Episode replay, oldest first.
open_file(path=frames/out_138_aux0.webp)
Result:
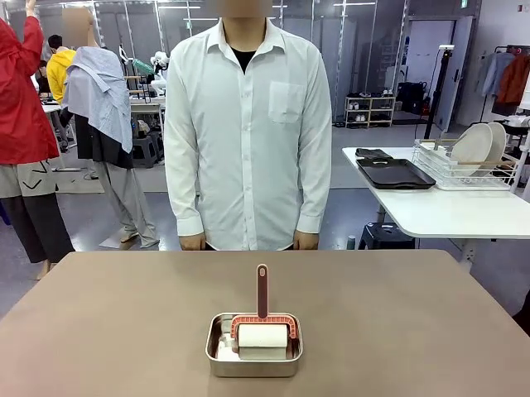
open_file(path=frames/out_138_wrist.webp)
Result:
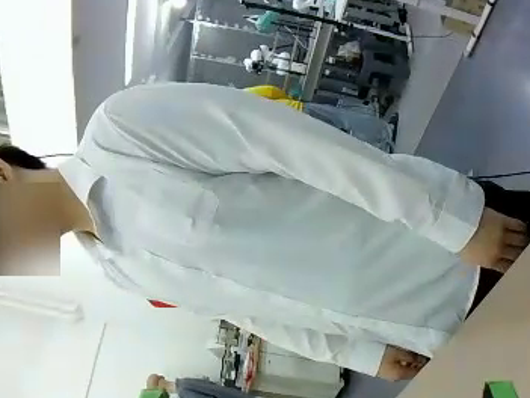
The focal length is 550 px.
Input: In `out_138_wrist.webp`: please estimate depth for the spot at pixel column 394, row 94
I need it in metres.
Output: 4.64
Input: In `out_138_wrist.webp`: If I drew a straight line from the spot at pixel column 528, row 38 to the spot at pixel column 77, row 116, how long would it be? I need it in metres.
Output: 3.30
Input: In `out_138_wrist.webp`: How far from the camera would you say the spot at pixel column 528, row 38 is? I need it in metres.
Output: 2.29
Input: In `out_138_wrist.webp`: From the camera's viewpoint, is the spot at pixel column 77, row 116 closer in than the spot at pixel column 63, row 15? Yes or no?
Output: no
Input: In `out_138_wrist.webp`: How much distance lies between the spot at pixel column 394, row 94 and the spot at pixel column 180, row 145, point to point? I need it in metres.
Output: 4.16
